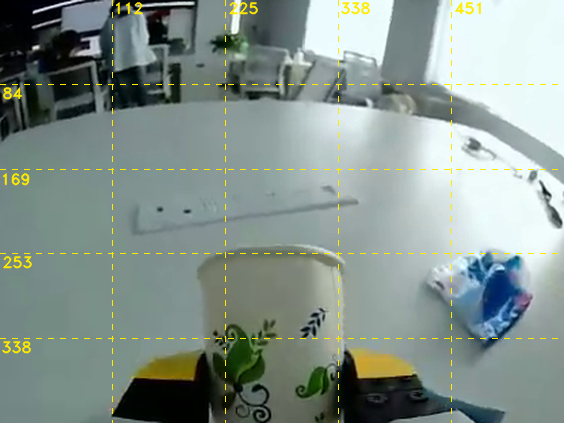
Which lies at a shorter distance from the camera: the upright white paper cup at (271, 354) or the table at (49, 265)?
the upright white paper cup

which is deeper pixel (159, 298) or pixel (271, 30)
pixel (271, 30)

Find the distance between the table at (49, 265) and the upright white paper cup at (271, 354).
~11 inches

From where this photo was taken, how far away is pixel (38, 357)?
~5 inches

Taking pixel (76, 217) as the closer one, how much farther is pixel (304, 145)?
~11 inches

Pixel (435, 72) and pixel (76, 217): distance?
~112 inches

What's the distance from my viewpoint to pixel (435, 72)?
~86 inches

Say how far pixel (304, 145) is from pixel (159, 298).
~17 inches

